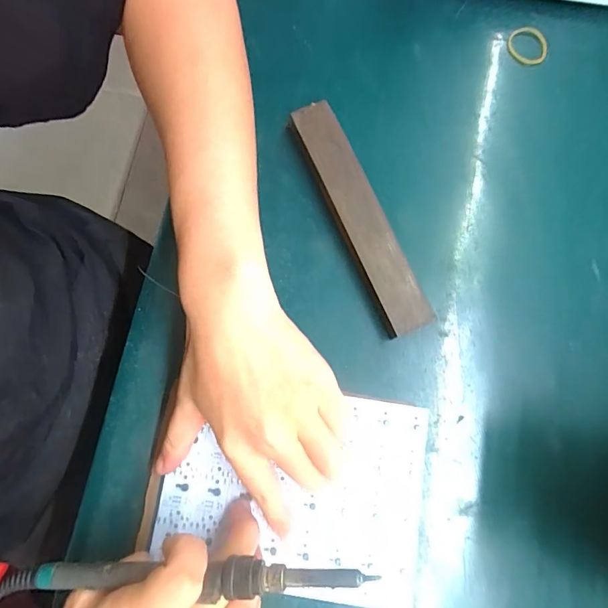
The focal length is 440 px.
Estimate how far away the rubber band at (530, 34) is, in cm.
37.7
